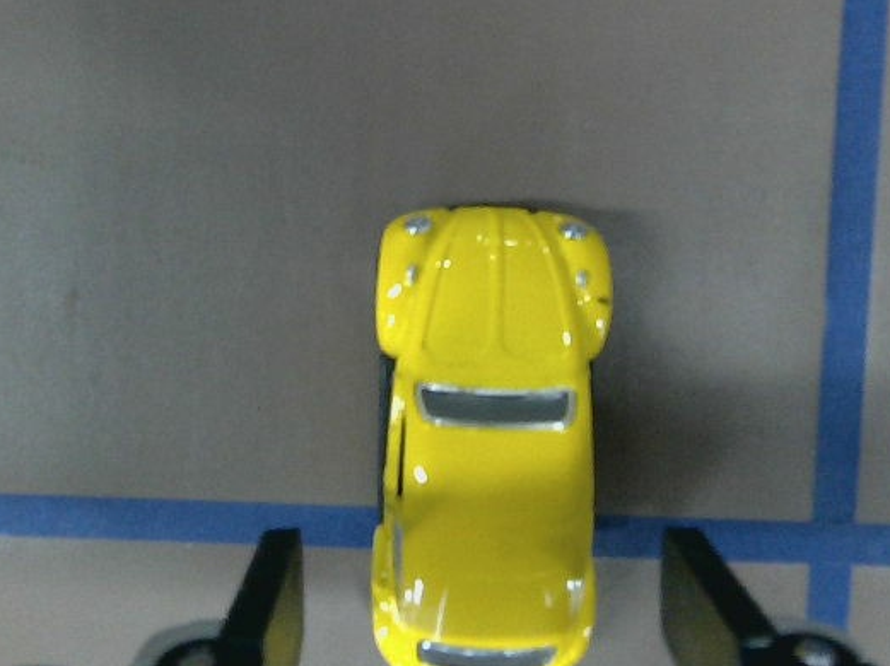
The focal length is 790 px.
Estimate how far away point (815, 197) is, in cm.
18.6
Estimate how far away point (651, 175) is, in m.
0.187
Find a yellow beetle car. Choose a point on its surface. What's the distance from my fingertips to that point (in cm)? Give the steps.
Where the fingertips would meet: pixel (487, 556), depth ≈ 16.0 cm
Yellow beetle car: pixel (492, 294), depth ≈ 16.1 cm
Forward = object depth − fingertip depth = 16.1 − 16.0 = 0.1 cm
Right of the fingertips ≈ 0.1 cm
Down from the fingertips ≈ -5.3 cm
Distance = √(forward² + right² + down²) = √(0.1² + 0.1² + (-5.3)²) = 5.3 cm
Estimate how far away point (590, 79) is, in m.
0.185
